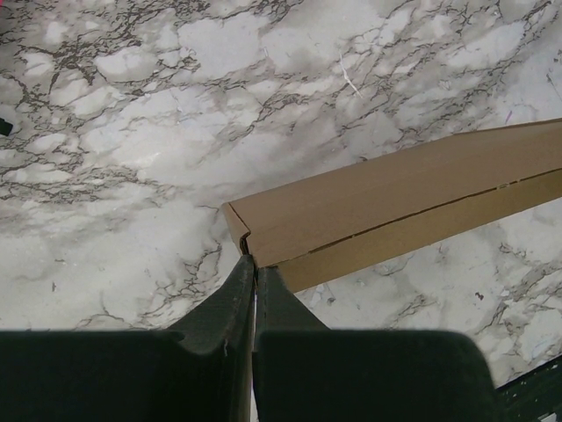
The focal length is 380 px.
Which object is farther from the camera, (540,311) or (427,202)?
(540,311)

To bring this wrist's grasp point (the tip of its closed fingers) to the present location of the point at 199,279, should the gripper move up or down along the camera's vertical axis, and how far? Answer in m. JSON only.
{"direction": "down", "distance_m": 0.030}

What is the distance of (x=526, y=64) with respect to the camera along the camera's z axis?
0.320 m

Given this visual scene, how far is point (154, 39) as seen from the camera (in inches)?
10.31

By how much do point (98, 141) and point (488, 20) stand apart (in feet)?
1.041

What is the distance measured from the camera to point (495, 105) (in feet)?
1.044

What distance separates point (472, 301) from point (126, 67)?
1.100 feet

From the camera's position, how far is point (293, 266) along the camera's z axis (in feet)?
0.484

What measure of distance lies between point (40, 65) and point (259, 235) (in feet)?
0.684

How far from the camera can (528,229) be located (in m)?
0.337

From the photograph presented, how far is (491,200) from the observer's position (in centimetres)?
16.4

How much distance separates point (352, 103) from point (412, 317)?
7.28 inches

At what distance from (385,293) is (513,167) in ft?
0.573

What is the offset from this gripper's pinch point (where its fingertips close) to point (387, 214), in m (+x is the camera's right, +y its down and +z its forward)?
(0.051, -0.019, 0.004)

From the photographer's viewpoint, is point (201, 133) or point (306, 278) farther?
point (201, 133)

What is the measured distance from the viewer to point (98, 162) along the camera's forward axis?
26.2cm

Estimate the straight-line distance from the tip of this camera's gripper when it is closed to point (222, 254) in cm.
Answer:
14.2

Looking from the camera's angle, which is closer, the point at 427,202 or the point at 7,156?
the point at 427,202

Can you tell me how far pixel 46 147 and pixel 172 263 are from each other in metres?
0.116

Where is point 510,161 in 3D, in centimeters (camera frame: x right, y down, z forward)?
(10.1, -2.2, 16.7)

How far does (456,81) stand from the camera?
30.9 centimetres

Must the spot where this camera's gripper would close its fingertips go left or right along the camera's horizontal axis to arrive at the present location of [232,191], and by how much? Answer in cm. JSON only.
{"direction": "left", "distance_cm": 2.8}

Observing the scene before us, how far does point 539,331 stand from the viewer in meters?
0.350

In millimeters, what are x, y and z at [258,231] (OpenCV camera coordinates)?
(-9, 8, 156)

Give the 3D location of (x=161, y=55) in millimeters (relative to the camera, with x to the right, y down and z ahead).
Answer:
(-83, -108, 264)

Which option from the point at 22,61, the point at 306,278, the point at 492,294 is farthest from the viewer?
the point at 492,294

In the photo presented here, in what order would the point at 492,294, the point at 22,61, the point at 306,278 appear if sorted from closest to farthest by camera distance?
the point at 306,278 < the point at 22,61 < the point at 492,294
